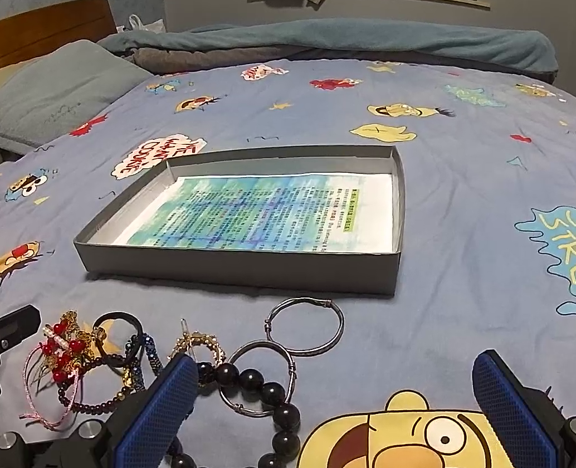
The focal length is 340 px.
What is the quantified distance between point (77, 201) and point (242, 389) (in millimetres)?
415

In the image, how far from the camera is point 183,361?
0.102 m

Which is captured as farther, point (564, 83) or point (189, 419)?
point (564, 83)

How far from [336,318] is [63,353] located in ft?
0.694

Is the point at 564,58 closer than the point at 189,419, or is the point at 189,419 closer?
the point at 189,419

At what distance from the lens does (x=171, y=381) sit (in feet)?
0.301

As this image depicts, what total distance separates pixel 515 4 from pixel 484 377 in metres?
2.587

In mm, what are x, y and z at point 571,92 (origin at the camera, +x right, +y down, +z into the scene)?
(1931, -1075, 1642)

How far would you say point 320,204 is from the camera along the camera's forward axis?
1.095 feet

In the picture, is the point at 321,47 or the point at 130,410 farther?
the point at 321,47

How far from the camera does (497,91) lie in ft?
2.272

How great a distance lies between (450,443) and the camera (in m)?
0.141

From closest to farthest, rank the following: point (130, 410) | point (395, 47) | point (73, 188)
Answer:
point (130, 410), point (73, 188), point (395, 47)

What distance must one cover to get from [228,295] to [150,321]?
0.211 ft

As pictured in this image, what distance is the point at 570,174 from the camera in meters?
0.340

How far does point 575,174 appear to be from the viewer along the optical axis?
0.340 metres

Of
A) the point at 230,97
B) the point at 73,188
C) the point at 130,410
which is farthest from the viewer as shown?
the point at 230,97

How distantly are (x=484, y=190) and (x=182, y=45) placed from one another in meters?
1.277

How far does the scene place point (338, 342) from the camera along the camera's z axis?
0.200 m

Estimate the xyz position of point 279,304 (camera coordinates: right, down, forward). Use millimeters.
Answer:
(-6, 47, 228)

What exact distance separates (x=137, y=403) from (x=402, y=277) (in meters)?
0.202

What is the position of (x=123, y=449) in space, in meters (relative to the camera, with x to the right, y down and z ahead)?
(-0.040, 0.048, 0.061)

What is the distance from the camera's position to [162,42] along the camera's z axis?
1.190 metres
